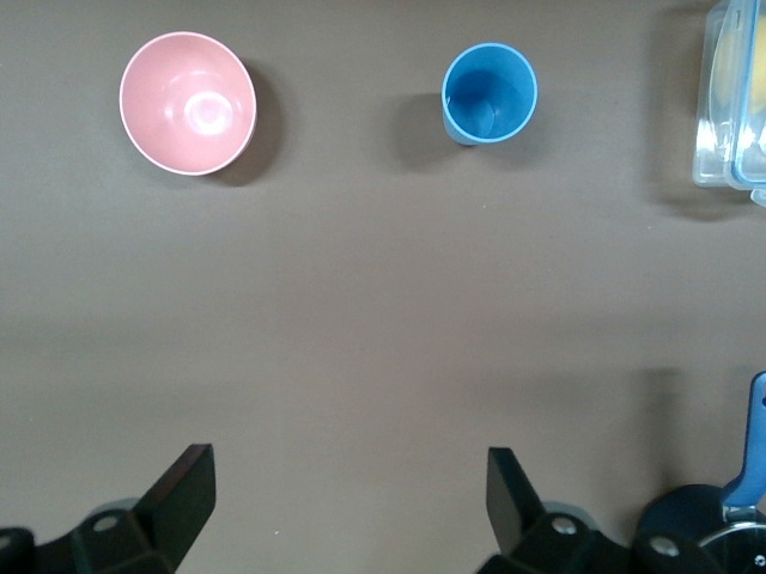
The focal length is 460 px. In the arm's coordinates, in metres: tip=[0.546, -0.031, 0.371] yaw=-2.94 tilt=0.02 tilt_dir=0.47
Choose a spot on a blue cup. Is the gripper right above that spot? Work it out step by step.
Blue cup: at (491, 83)
Going straight down, the gripper lands at: (379, 301)
Gap right in the image ≈ 0.116 m
Gap up in the image ≈ 0.228 m
Image right, in the arm's axes = (cos(yaw), sin(yaw)) = (cos(-2.94), sin(-2.94)) = (-0.980, -0.200)
Image up, in the arm's axes = (-sin(yaw), cos(yaw)) = (0.200, -0.980)
Move = gap right · image right + gap up · image up = 0.116 · (-0.980, -0.200) + 0.228 · (0.200, -0.980) = (-0.068, -0.247) m
New position = tip + move = (0.546, -0.031) + (-0.068, -0.247) = (0.478, -0.278) m
Length of the move = √((-0.068)² + (-0.247)²) = 0.256 m
Lined up (within 0.02 m)? 0.256 ≥ 0.02, so no
